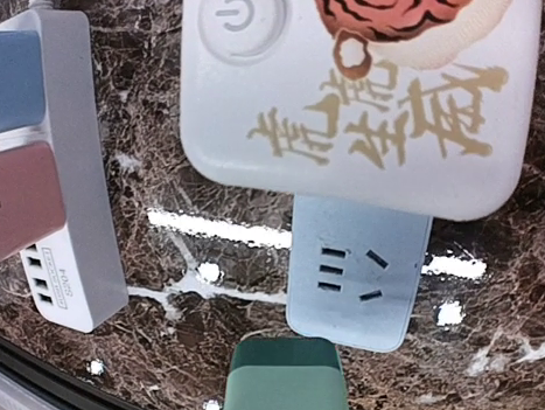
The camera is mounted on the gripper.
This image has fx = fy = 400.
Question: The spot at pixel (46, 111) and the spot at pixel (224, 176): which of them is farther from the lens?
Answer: spot at pixel (46, 111)

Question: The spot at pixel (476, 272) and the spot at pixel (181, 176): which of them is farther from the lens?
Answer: spot at pixel (181, 176)

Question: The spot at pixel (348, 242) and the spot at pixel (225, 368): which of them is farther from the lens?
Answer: spot at pixel (225, 368)

